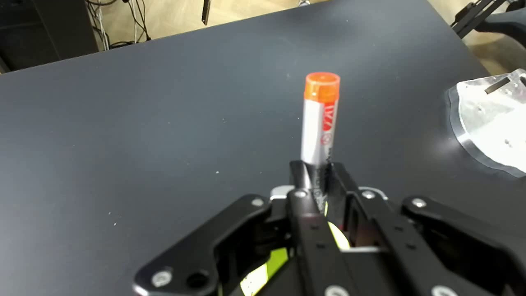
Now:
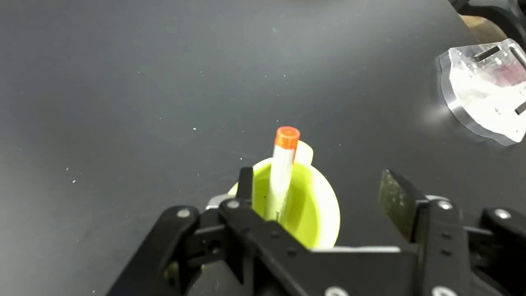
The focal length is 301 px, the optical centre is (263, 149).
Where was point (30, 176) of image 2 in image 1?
[79, 218]
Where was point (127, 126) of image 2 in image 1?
[159, 171]
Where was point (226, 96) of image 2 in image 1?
[245, 140]
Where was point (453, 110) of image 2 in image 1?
[462, 143]
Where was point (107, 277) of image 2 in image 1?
out of view
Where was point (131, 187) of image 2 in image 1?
[163, 226]
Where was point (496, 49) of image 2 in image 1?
[506, 80]
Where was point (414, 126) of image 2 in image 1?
[423, 160]
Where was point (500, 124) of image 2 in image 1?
[510, 157]
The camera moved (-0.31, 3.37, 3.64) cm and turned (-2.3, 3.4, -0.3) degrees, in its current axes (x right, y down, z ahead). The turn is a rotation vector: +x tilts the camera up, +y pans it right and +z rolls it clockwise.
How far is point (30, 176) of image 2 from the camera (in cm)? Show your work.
Same point in image 1: (79, 218)
Lens distortion: small
Corrected for the turn = (79, 218) rotated by (2.3, -3.4, 0.3) degrees = (55, 207)
Disparity in y = 207 - 176 = 31 px
Pixels from centre = 207 - 149 = 58 px
Depth = (focal length × move down - pixels from centre × move ahead) / disparity = (301 × 3.37 - 58 × 3.64) / 31 = (1014.37 - 211.12) / 31 = 803.25 / 31 = 25.9 cm
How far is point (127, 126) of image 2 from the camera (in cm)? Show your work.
Same point in image 1: (159, 171)
Lens distortion: small
Corrected for the turn = (159, 171) rotated by (2.3, -3.4, 0.3) degrees = (139, 159)
Disparity in y = 159 - 126 = 33 px
Pixels from centre = 159 - 149 = 10 px
Depth = (focal length × move down - pixels from centre × move ahead) / disparity = (301 × 3.37 - 10 × 3.64) / 33 = (1014.37 - 36.4) / 33 = 977.97 / 33 = 29.6 cm
